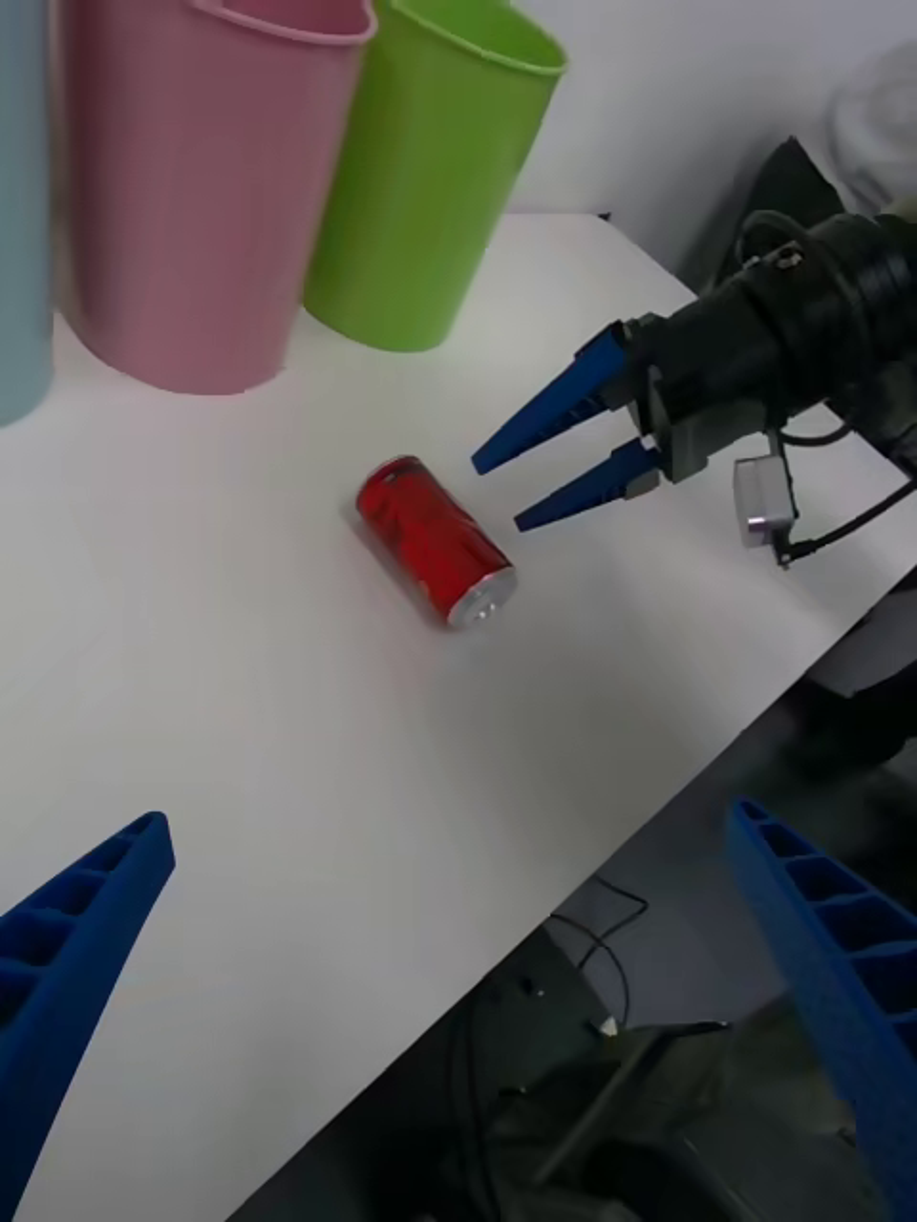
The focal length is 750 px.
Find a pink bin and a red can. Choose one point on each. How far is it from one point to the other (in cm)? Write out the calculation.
Pink bin: pixel (199, 172), depth ≈ 40.0 cm
Red can: pixel (449, 558), depth ≈ 43.9 cm
Offset across the image ≈ 24.5 cm
Depth offset = 43.9 - 40.0 = 3.9 cm
Distance = √(offset across the image² + depth offset²) = √(24.5² + 3.9²) = 24.8 cm
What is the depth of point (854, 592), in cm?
66.4
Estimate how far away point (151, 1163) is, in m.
0.262
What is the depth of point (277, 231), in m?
0.445
